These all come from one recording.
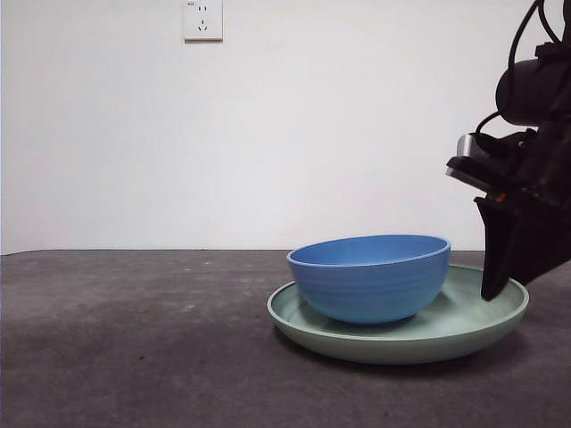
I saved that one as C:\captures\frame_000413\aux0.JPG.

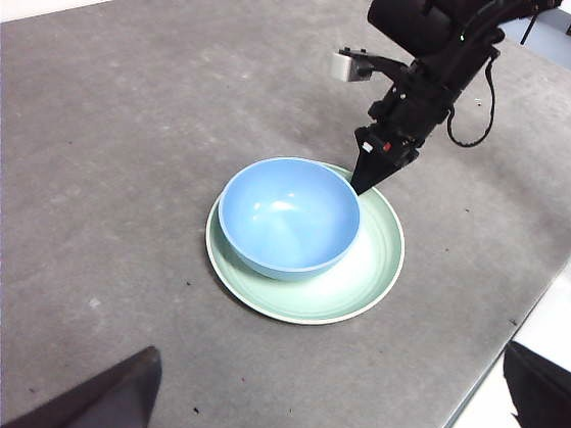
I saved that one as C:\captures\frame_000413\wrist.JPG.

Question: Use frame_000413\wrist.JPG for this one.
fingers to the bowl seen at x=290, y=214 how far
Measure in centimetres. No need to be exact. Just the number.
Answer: 40

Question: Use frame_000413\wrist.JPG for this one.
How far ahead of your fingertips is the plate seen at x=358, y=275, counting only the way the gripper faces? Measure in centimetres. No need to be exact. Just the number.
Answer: 34

